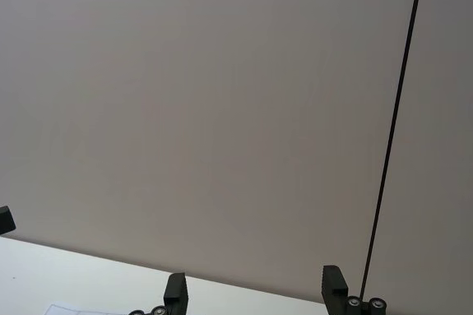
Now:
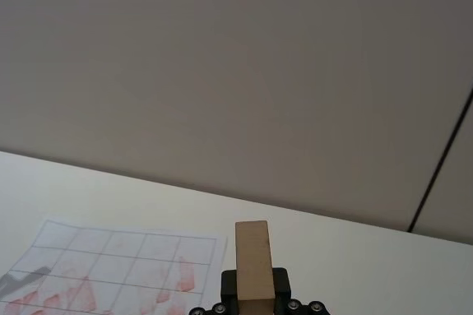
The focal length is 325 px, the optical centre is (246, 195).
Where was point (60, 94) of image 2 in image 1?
[76, 204]
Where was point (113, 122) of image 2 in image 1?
[115, 226]
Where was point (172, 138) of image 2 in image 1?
[160, 239]
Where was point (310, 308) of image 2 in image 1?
on the gripper
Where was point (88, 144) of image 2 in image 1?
[91, 243]
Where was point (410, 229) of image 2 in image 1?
hidden
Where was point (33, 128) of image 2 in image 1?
[47, 230]
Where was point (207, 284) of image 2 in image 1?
out of view
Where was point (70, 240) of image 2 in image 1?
out of view
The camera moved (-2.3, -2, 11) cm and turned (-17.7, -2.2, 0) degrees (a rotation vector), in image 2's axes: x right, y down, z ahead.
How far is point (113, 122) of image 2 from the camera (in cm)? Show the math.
In image 1: (115, 226)
Lens distortion: small
Corrected for the turn = (115, 226) rotated by (17.7, 2.2, 0) degrees = (127, 125)
Disparity in x = 127 - 113 = 14 px
Pixels from centre = 127 - 246 = -119 px
Depth = (focal length · move right - pixels from centre · move ahead) / disparity = (325 · (-2.3) - (-119) · 11) / 14 = (-747.5 - (-1309)) / 14 = 561.5 / 14 = 40.1 cm
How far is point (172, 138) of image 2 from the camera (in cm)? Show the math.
In image 1: (160, 239)
Lens distortion: small
Corrected for the turn = (160, 239) rotated by (17.7, 2.2, 0) degrees = (173, 138)
Disparity in x = 173 - 172 = 1 px, too small to triangulate
Estimated depth ≈ 38.0 cm
